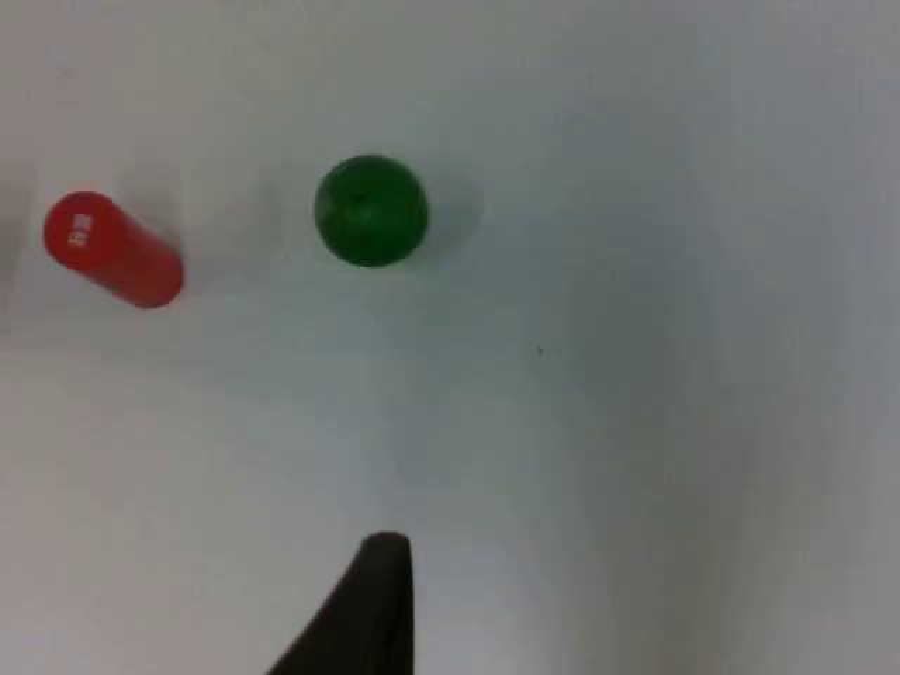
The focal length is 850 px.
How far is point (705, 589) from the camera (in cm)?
32.1
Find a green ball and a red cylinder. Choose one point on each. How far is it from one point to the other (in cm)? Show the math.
Green ball: at (370, 200), depth ≈ 31.4 cm
Red cylinder: at (92, 238), depth ≈ 29.7 cm
Gap in the image plane ≈ 9.5 cm
Depth gap = 31.4 - 29.7 = 1.7 cm
Distance = √(gap in the image plane² + depth gap²) = √(9.5² + 1.7²) = 9.7 cm
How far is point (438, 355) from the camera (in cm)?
34.3
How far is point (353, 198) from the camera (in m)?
0.315
